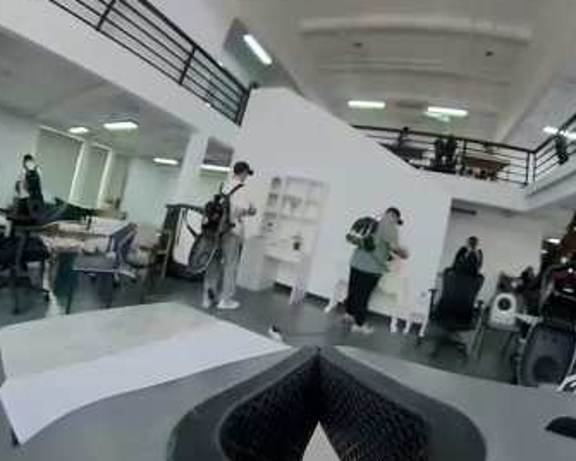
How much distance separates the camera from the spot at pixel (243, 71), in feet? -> 21.8 feet
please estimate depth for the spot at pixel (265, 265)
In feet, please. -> 12.9 feet
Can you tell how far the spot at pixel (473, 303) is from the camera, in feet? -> 9.1 feet
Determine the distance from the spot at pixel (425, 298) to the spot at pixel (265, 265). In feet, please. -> 7.6 feet
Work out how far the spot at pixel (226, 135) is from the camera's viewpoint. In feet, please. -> 15.0 feet
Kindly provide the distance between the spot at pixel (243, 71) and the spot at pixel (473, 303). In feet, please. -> 25.0 feet
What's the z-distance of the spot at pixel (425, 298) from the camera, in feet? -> 10.2 feet
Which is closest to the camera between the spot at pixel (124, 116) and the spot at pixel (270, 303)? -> the spot at pixel (270, 303)
